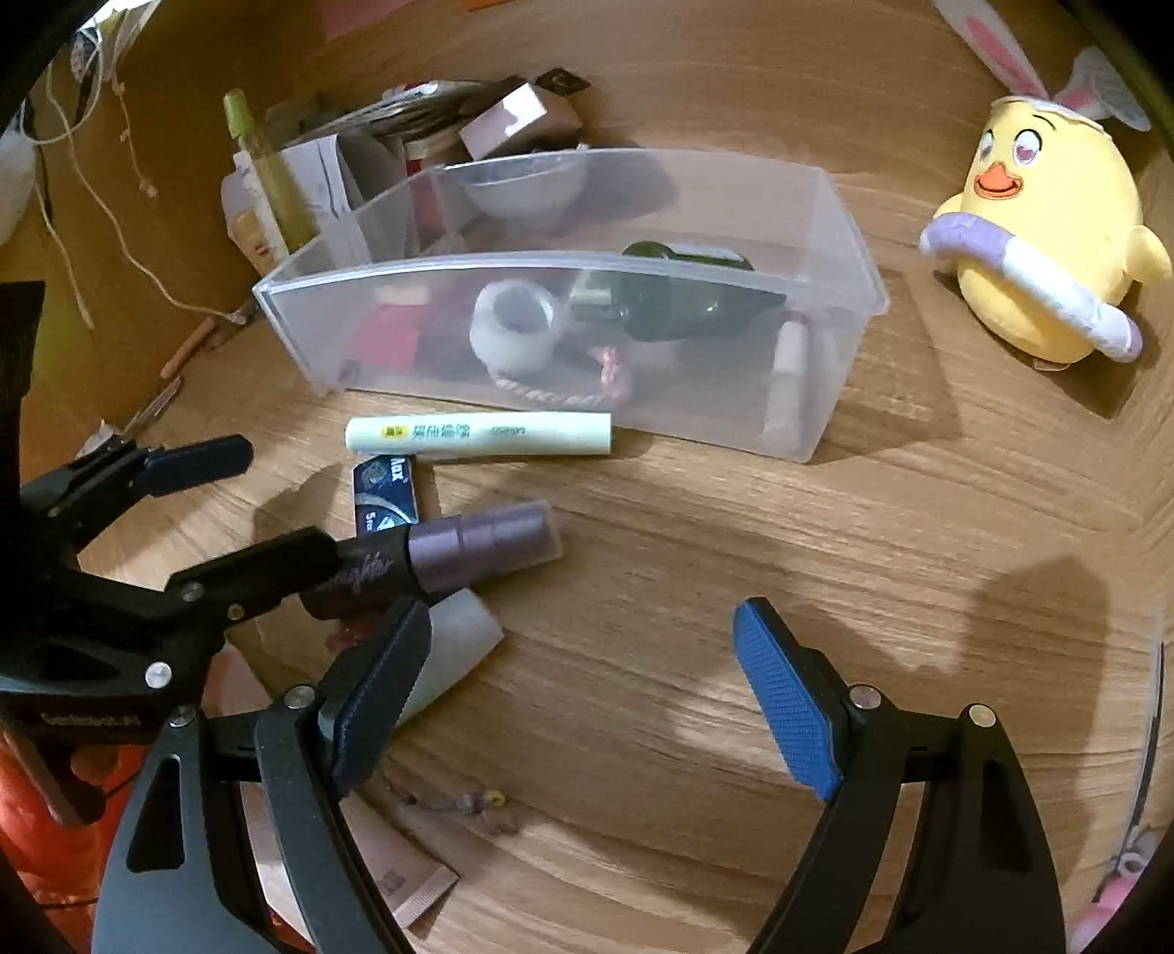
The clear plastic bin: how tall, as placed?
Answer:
75 mm
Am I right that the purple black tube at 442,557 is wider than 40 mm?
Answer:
no
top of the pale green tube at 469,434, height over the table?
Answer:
22 mm
